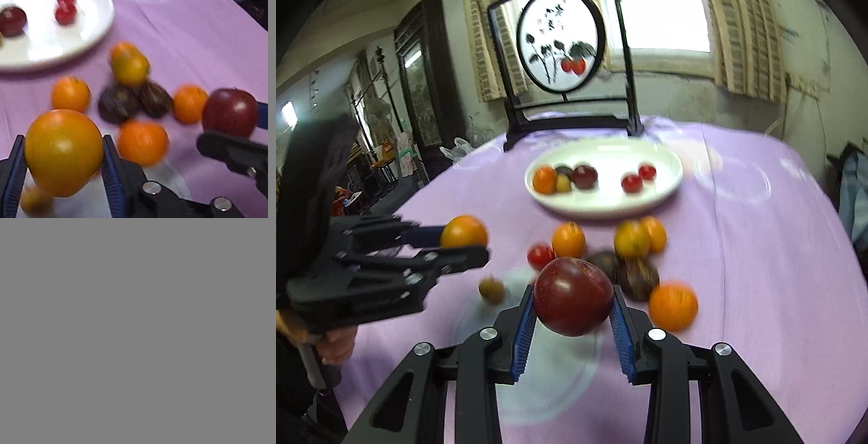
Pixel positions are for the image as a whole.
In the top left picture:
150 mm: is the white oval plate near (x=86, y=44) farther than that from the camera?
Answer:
yes
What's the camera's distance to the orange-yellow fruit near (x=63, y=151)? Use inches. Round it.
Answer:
Somewhere near 4 in.
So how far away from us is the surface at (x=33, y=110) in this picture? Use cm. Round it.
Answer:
That's 22 cm.
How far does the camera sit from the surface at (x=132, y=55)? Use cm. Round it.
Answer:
Maybe 24 cm.
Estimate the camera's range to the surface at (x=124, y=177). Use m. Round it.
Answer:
0.09 m or so.
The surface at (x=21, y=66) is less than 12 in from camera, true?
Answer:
yes
